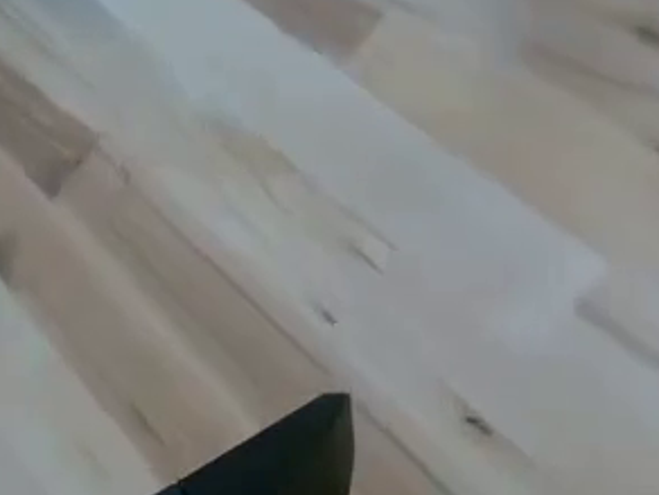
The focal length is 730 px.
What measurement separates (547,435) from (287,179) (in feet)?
0.51

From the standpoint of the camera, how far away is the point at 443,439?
0.26 m

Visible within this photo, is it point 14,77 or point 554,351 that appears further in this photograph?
point 14,77

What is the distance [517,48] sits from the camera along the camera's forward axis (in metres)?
0.29

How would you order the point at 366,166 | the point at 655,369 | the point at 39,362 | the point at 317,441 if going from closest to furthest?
the point at 317,441
the point at 655,369
the point at 366,166
the point at 39,362

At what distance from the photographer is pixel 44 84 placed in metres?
0.41

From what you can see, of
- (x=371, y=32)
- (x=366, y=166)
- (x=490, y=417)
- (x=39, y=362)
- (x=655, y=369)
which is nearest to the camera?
(x=655, y=369)

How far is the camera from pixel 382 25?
32.7 centimetres

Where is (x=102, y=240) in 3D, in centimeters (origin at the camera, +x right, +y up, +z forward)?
(-10.1, 0.2, 36.2)

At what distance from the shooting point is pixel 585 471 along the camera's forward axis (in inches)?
9.04

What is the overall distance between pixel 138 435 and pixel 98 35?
209mm

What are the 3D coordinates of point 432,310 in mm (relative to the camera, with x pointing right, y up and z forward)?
(39, -24, 274)

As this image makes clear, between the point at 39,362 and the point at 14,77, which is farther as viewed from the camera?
the point at 14,77

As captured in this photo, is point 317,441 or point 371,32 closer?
point 317,441

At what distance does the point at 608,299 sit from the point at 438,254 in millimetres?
67

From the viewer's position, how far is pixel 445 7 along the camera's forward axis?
12.41 inches

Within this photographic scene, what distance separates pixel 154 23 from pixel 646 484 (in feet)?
1.03

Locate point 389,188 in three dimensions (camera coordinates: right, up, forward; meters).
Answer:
(0.025, 0.023, 0.299)

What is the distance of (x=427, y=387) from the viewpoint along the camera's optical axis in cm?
26.5

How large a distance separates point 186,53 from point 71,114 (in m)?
0.07

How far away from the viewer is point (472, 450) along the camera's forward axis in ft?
0.82

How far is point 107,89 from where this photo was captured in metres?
0.39

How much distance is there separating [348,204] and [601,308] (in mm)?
113
